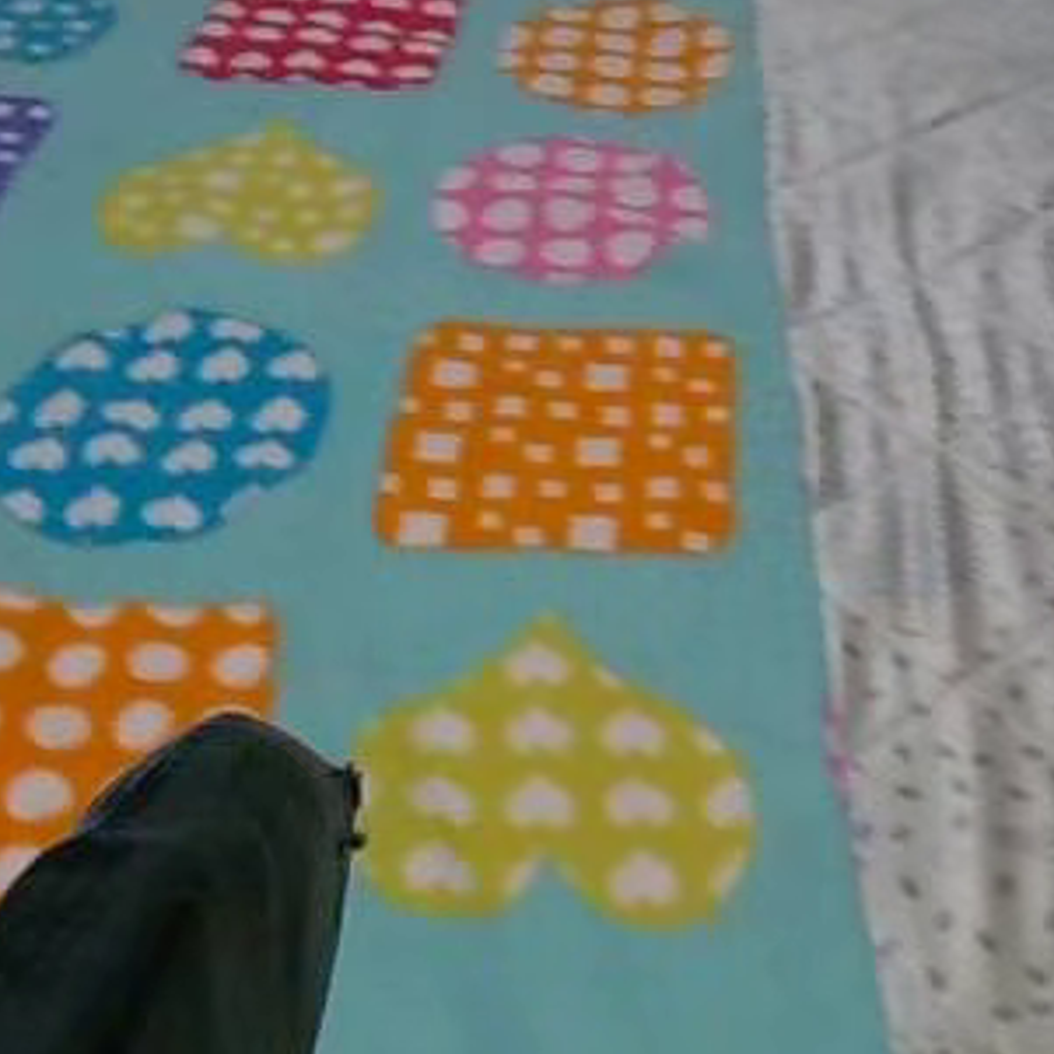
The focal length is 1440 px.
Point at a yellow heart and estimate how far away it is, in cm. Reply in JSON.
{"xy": [534, 765], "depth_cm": 45.9}
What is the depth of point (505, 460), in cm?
55.4
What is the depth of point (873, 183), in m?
0.717
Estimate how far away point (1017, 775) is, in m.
0.476
